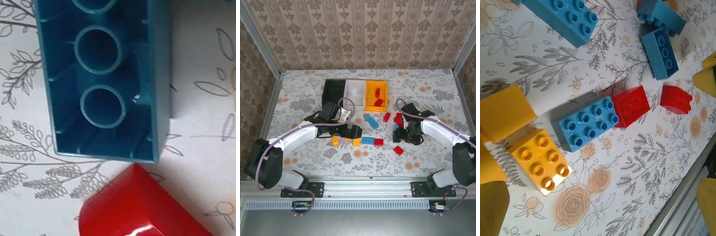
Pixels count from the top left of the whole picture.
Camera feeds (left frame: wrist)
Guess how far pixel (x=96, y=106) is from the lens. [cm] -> around 11.2 centimetres
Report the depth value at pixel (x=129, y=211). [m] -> around 0.129 metres
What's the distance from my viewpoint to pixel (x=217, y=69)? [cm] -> around 11.6 centimetres
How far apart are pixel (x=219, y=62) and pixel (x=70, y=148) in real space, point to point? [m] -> around 0.051 metres
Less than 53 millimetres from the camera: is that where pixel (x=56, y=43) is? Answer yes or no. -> no
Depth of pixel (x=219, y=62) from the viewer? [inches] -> around 4.5 inches
